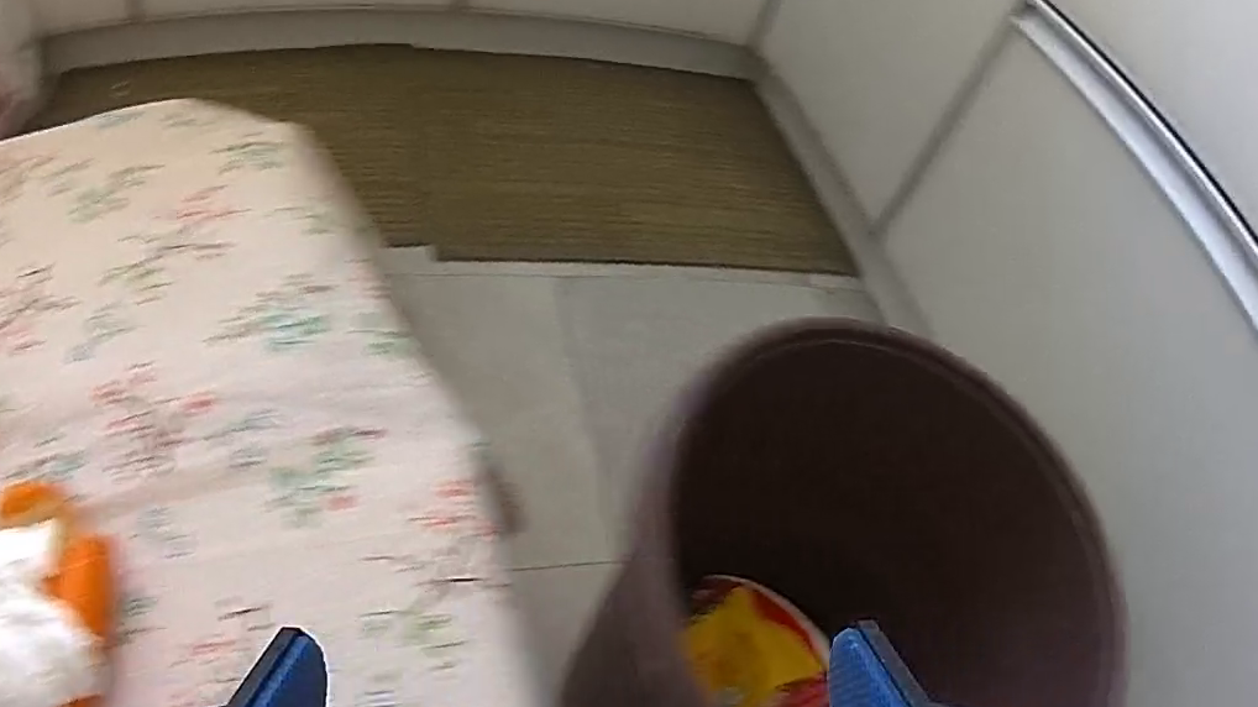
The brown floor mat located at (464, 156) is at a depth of 800 mm.
